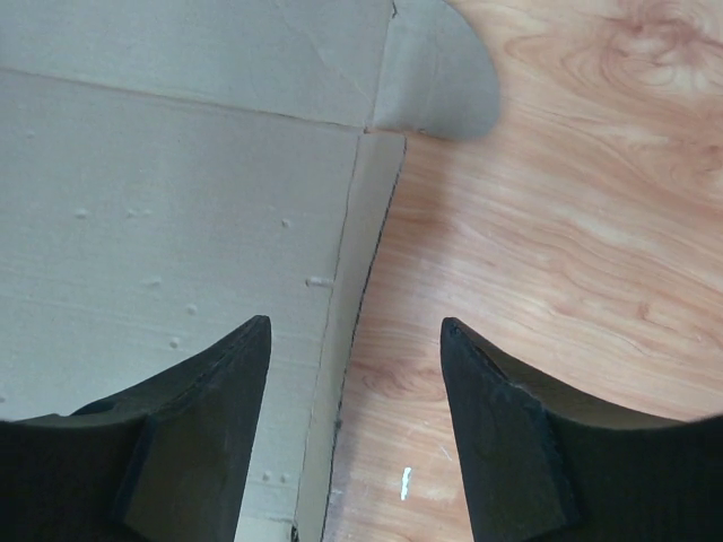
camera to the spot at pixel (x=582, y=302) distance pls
21.9 cm
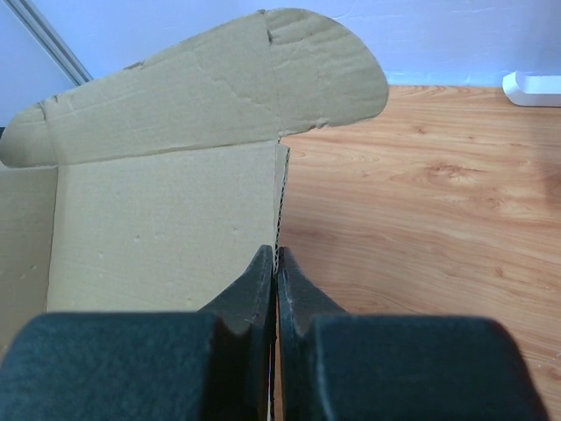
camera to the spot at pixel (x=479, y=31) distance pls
40.7 cm
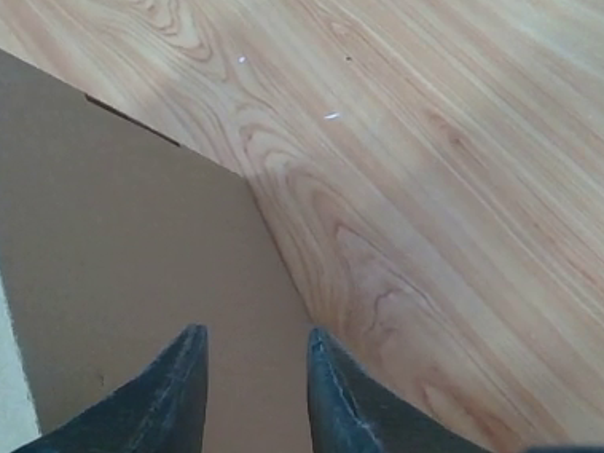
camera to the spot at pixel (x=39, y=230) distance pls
15.3 cm
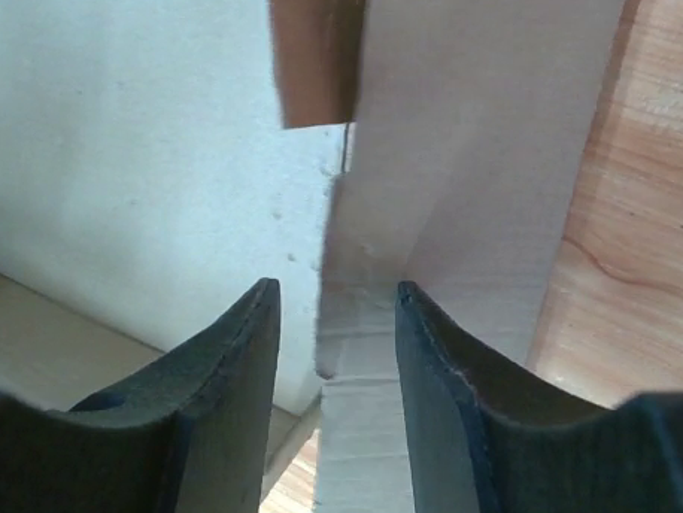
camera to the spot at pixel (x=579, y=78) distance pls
13.3 cm
